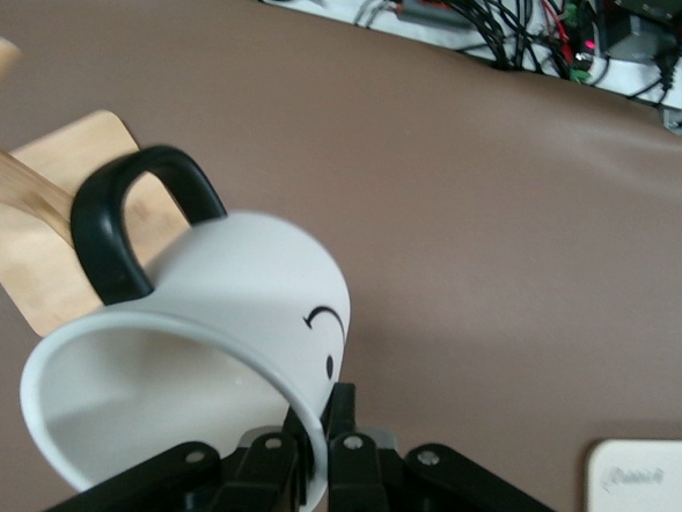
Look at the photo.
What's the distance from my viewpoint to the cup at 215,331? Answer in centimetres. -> 12.4 centimetres
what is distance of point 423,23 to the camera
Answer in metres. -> 0.537 metres
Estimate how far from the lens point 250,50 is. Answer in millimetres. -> 479 millimetres
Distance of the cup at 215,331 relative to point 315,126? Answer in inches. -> 15.7 inches
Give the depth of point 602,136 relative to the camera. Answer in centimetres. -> 57.5 centimetres
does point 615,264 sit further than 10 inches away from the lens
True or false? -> true
